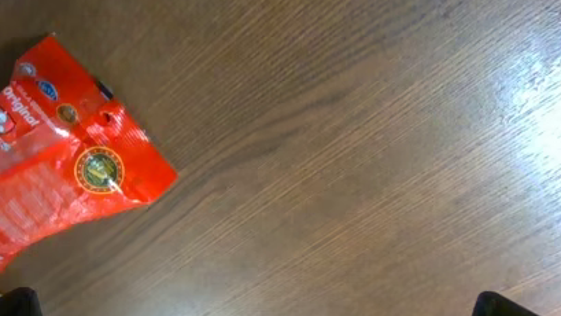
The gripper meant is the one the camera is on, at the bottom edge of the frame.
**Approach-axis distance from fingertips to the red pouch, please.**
Around 15.6 centimetres.

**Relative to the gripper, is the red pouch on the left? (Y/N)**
Y.

